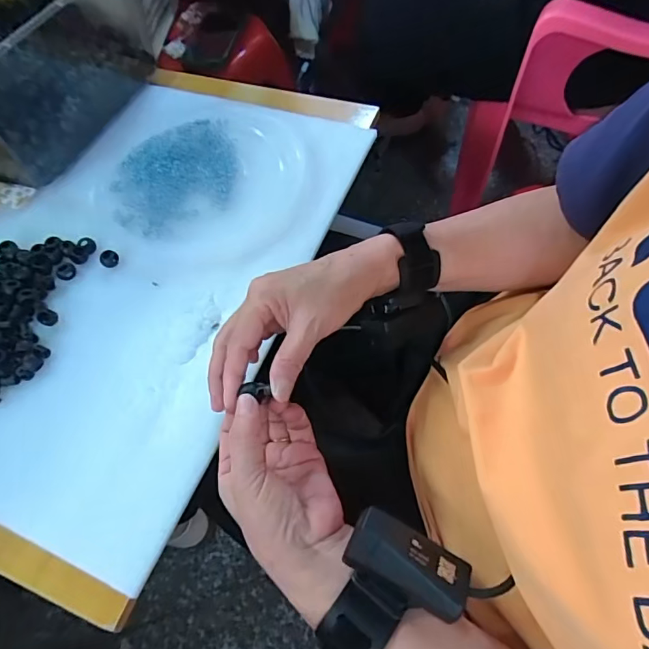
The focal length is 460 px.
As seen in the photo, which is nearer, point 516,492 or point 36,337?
point 516,492

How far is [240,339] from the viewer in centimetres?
33.1

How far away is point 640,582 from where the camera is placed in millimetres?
183

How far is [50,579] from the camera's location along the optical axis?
341mm

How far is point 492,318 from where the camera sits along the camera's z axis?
1.346 feet

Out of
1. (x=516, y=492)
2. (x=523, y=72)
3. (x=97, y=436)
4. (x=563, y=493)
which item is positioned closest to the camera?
(x=563, y=493)

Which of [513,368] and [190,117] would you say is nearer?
[513,368]

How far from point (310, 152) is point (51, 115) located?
315 mm

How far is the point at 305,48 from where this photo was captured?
993mm

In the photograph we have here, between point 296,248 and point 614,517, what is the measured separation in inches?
14.83

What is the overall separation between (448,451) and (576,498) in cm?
14.0

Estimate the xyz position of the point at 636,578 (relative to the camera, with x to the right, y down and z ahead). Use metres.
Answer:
(0.126, 0.102, 0.185)

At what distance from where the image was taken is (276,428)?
14.27 inches

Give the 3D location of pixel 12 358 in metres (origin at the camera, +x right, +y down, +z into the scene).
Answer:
(-0.287, 0.031, 0.423)

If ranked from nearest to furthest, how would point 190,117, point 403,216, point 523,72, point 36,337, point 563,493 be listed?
point 563,493 < point 36,337 < point 190,117 < point 523,72 < point 403,216

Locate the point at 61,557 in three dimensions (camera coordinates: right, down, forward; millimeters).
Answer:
(-197, 175, 345)

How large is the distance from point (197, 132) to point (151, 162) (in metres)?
0.07

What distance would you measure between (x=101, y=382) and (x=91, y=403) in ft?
0.07

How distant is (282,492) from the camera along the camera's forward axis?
0.30 m

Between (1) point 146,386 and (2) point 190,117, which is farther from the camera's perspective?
(2) point 190,117

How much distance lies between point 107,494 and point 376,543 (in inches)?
9.19

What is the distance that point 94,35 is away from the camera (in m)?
0.66

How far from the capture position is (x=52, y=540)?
0.35m
